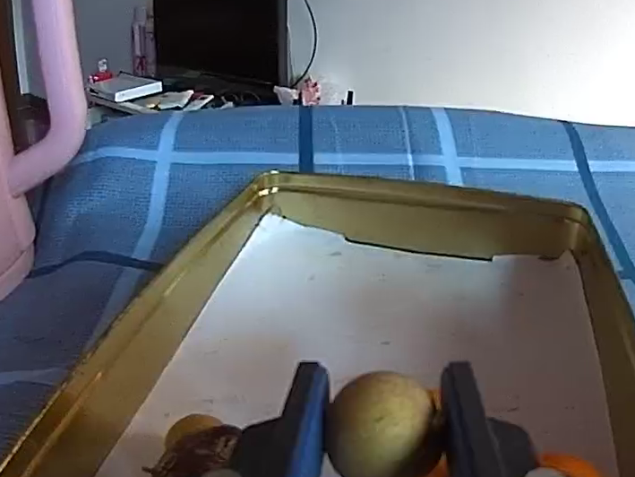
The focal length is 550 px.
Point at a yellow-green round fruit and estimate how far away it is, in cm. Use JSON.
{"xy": [381, 422], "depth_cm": 9.9}
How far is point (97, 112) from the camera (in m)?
2.139
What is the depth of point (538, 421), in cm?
21.4
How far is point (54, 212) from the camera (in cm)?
33.5
